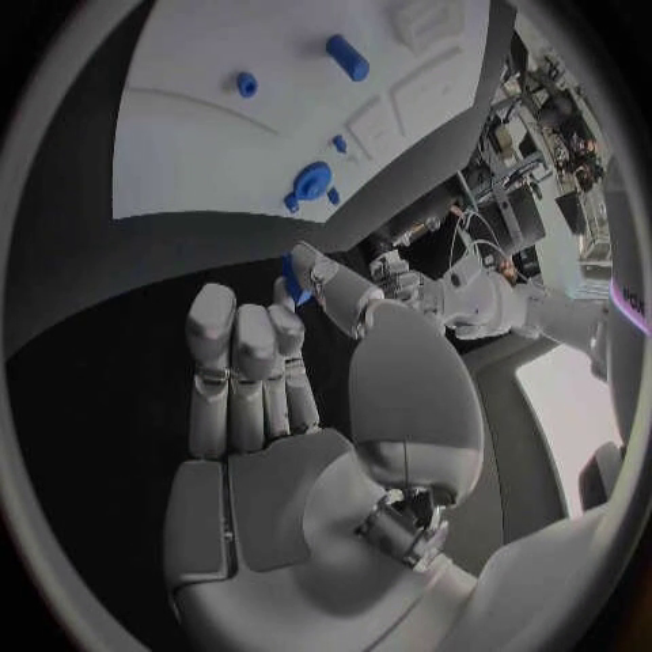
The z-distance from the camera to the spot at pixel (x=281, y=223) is 32.4 centimetres.
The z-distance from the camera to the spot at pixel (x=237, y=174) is 16.2 centimetres.
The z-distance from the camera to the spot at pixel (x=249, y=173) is 17.1 centimetres.
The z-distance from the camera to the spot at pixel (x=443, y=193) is 103.8 centimetres.
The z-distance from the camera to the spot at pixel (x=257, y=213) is 25.6 centimetres.
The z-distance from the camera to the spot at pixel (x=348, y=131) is 17.9 centimetres.
